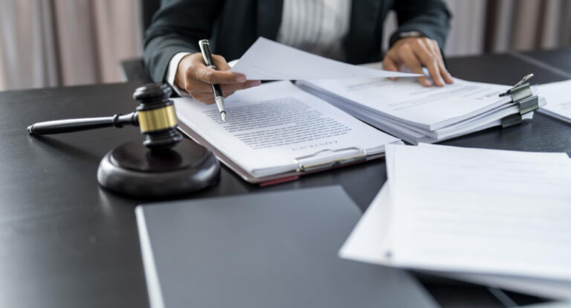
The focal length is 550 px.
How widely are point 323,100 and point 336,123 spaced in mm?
126

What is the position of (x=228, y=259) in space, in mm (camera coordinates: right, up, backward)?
(-47, -87, -457)

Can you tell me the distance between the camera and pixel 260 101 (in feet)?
2.98

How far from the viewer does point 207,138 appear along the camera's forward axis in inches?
29.5

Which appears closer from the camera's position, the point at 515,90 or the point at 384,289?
the point at 384,289

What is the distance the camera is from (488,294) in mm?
444

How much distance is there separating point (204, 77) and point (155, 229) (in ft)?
1.30

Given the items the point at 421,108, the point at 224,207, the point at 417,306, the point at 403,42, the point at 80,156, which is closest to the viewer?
the point at 417,306

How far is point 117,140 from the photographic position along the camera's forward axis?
2.56 ft

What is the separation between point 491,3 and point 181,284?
2794mm

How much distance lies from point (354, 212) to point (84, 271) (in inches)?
10.1

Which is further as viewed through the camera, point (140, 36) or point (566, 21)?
point (566, 21)

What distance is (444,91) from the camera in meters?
0.97

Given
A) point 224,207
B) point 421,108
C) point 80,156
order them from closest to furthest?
1. point 224,207
2. point 80,156
3. point 421,108

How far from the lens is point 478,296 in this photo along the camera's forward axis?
0.44m

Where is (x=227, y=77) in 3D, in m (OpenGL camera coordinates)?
(-0.09, 0.12, -0.82)

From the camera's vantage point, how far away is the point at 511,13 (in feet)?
9.14

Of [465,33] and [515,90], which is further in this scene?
[465,33]

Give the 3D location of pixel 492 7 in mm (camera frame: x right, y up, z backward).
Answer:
(1063, 754, -2828)

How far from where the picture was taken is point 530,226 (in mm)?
503

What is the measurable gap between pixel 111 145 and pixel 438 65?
2.07 feet

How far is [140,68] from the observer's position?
1.28 m

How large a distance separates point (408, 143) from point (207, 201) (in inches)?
13.6
